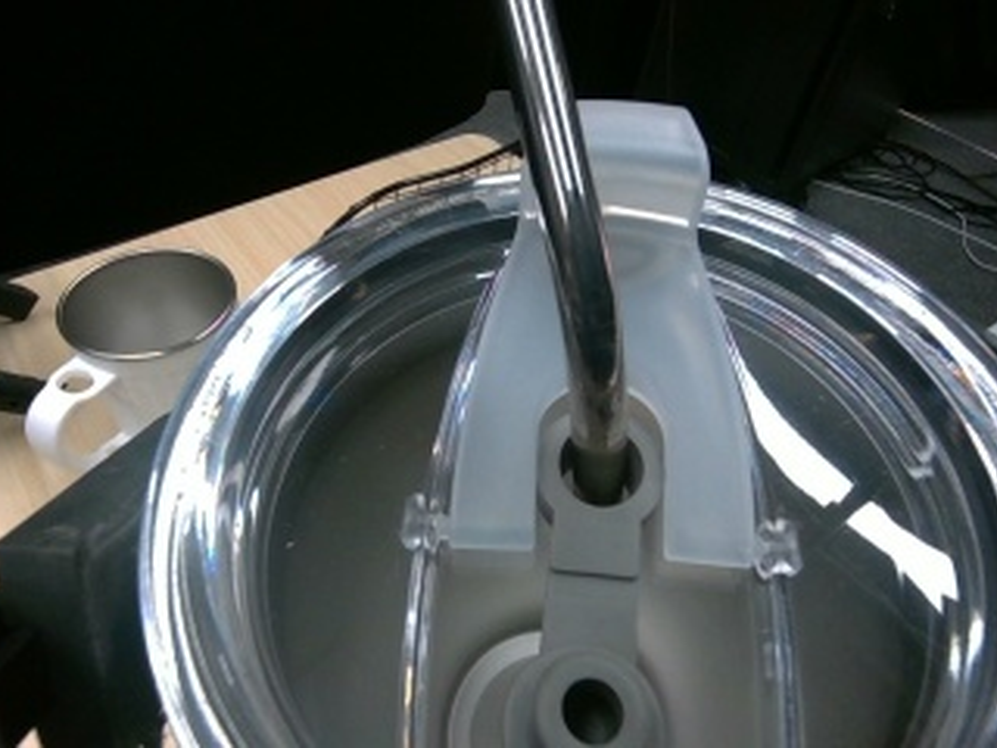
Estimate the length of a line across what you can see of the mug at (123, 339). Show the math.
Real size ~ 12.6 cm
Endpoints: (52, 456), (178, 251)
Size in the image = sqrt((178 - 52)**2 + (456 - 251)**2) = 241 px
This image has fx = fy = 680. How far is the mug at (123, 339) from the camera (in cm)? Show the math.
Depth = focal length * real size / size in the image = 680 * 12.6 / 241 = 35.6 cm
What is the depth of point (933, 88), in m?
2.022
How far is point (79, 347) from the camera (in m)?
0.324
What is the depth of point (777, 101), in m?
1.578
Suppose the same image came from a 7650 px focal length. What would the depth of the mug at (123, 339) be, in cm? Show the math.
Depth = focal length * real size / size in the image = 7650 * 12.6 / 241 = 400.0 cm
